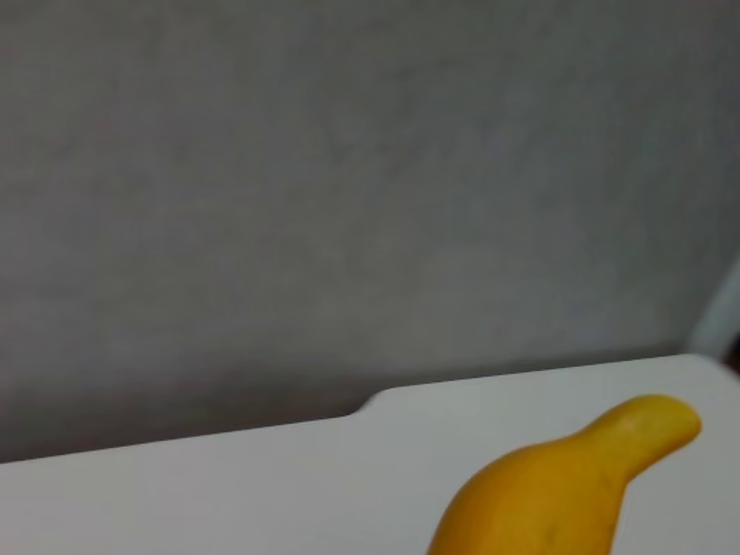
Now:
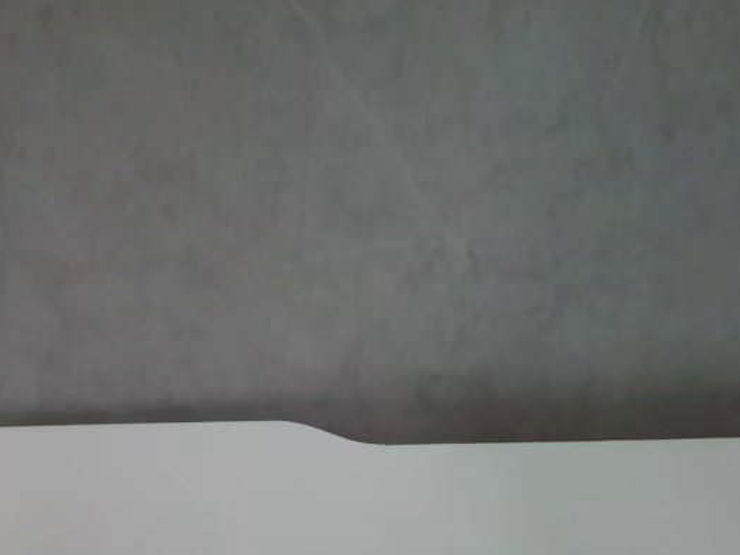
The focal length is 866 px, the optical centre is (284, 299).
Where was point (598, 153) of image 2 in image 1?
[84, 172]
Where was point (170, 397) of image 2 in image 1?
out of view
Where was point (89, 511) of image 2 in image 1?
out of view
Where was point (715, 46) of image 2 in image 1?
[183, 72]
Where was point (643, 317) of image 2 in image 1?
[161, 320]
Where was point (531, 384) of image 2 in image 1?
[59, 390]
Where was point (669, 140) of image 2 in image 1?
[154, 159]
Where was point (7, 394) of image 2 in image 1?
out of view
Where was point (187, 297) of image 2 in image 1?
out of view
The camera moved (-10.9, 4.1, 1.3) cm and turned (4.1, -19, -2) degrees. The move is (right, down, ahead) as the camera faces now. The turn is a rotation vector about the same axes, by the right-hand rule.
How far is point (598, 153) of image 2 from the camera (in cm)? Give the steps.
Match in image 1: (84, 172)
Lens distortion: small
Without the rotation = (84, 172) rotated by (-4.1, 19, 2) degrees = (379, 235)
Shift in x = 379 − 598 = -219 px
Pixels from centre = 379 − 284 = 95 px
Depth = (focal length × move right − pixels from centre × move ahead) ÷ shift = (866 × (-10.9) − 95 × 1.3) ÷ (-219) = (-9439.4 − 123.5) ÷ (-219) = -9562.9 ÷ (-219) = 43.7 cm
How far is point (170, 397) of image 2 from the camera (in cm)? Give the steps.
Match in image 1: out of view, so can't triangulate
Depth ≈ 49.1 cm
